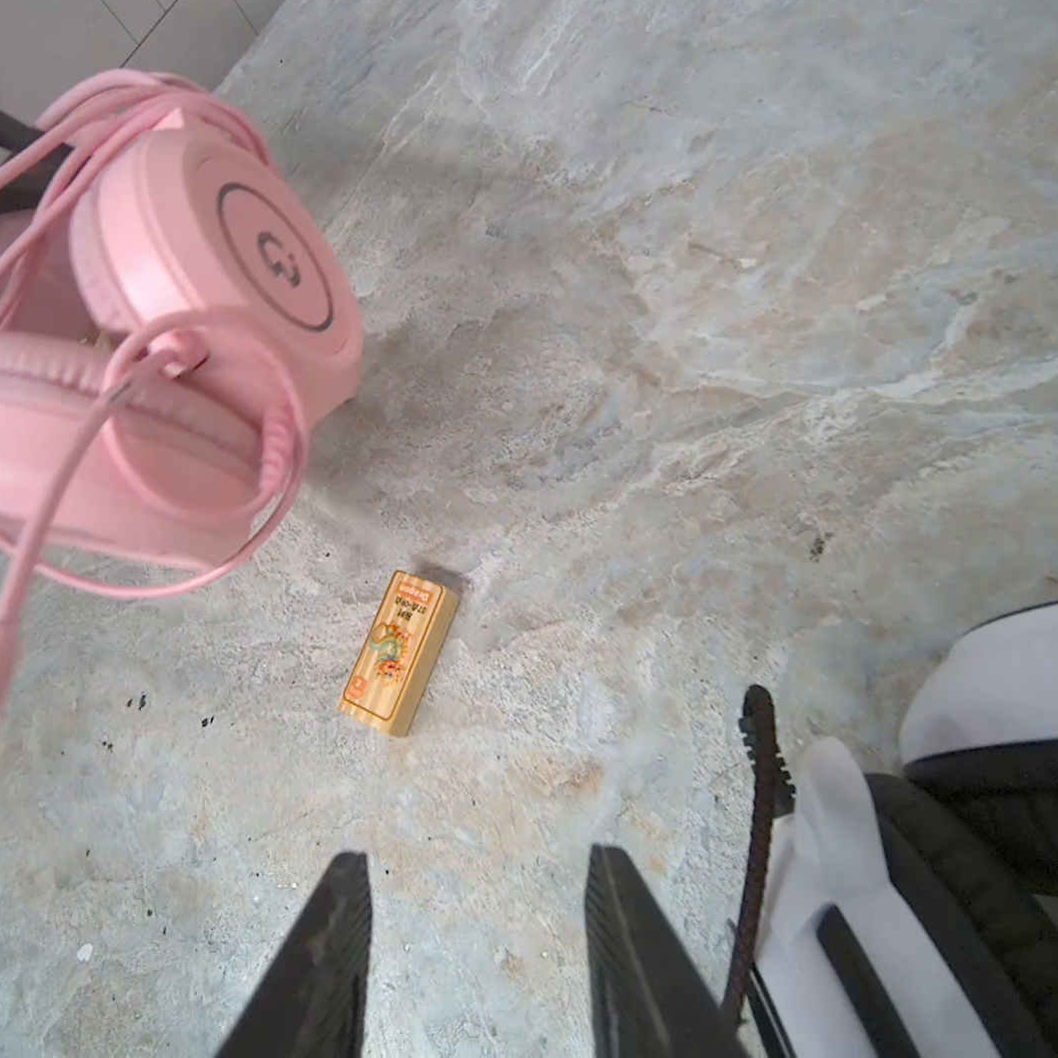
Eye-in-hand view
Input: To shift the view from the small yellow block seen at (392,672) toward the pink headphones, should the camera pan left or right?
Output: left
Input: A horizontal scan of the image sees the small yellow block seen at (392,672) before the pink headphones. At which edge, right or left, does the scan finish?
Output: left
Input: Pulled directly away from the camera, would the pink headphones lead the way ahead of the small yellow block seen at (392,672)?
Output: no
